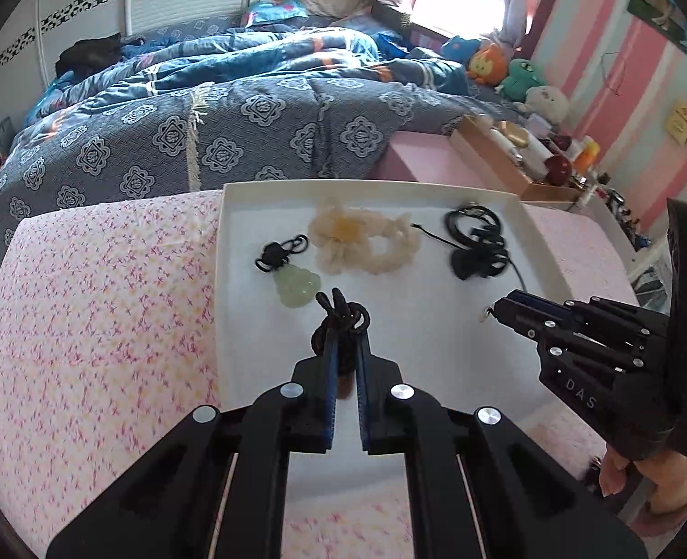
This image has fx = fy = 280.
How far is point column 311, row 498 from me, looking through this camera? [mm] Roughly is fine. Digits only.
138
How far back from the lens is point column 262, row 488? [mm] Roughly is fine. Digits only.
42
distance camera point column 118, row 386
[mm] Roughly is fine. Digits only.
142
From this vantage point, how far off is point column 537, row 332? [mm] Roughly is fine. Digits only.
137
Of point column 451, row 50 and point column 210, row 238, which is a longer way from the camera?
point column 451, row 50
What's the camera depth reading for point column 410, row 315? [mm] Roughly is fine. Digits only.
217
